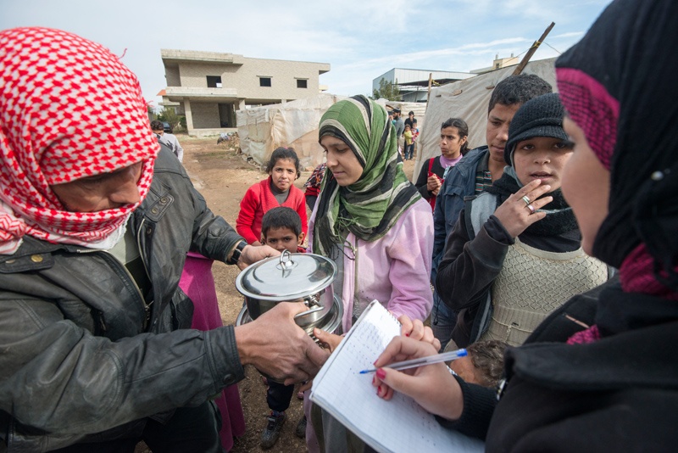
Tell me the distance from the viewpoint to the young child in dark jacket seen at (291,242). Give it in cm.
148.6 centimetres
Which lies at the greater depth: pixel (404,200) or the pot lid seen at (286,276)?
pixel (404,200)
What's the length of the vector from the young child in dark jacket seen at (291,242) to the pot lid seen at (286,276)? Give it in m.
0.675 metres
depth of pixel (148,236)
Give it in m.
0.855 metres
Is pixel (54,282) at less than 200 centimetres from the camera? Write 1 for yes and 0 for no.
1
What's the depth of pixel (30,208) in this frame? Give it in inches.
25.4 inches
